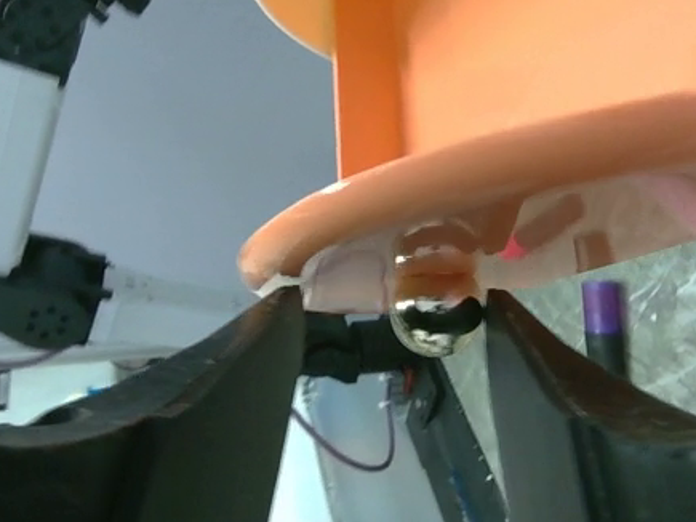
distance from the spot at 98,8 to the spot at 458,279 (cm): 42.8
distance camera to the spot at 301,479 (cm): 135.2
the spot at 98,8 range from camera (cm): 46.1
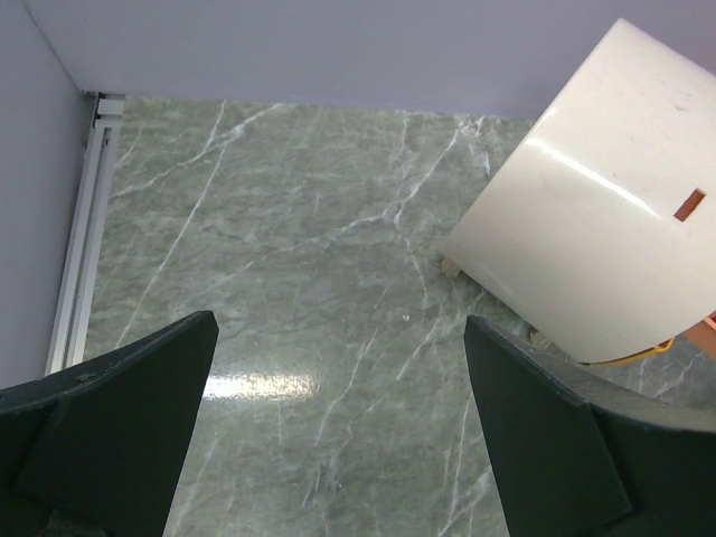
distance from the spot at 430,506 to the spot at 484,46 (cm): 48.6
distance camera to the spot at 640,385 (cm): 48.7
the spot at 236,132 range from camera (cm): 52.3
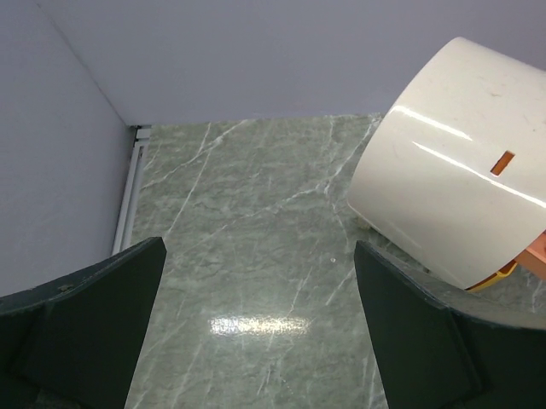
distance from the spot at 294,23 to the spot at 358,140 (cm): 22.3
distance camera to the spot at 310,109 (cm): 60.8
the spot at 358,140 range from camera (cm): 58.8
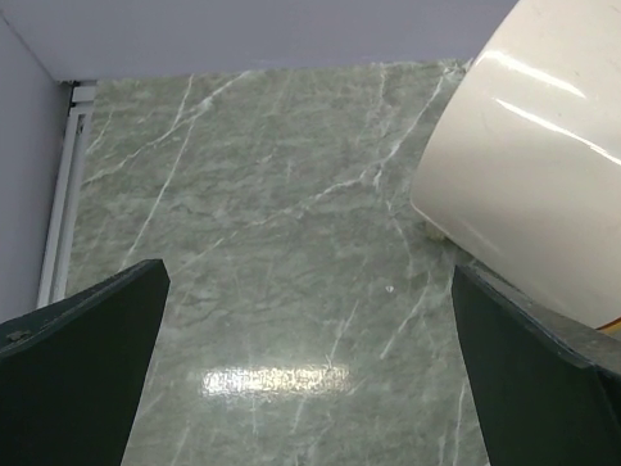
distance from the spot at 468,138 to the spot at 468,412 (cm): 26.3
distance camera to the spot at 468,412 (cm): 45.1
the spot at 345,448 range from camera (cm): 44.7
